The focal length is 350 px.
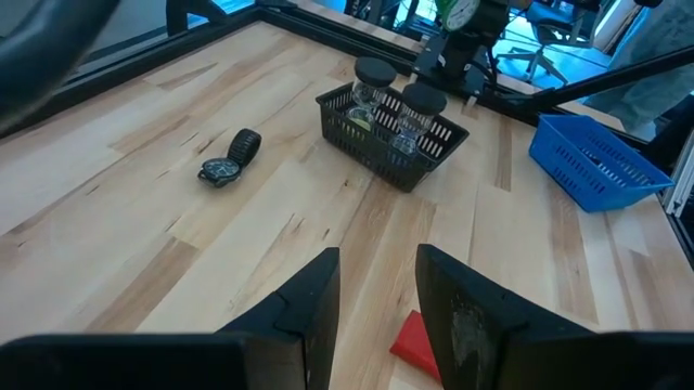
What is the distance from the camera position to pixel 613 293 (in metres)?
0.365

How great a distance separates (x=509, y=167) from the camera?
1.603 ft

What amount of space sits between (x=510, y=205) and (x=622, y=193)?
0.133 m

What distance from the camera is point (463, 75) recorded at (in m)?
0.595

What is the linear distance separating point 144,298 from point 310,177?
0.634 ft

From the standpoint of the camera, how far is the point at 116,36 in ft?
7.162

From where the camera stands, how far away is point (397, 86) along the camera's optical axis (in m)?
0.587

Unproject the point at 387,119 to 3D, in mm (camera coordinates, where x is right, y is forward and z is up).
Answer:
(51, 466, 104)

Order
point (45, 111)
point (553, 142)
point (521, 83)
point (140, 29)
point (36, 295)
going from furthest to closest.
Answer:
point (140, 29) → point (521, 83) → point (553, 142) → point (45, 111) → point (36, 295)

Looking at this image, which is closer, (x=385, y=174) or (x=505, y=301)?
(x=505, y=301)

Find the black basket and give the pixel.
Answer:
[388,134]

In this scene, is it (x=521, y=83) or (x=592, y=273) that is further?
(x=521, y=83)

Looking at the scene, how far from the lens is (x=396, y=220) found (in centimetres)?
36.7

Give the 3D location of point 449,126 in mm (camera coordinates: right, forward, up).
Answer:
(122, 428, 88)

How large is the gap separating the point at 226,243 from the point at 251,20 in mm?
490

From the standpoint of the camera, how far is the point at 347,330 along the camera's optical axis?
272 millimetres

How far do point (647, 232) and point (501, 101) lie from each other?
0.284 m

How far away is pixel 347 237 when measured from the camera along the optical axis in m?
0.336
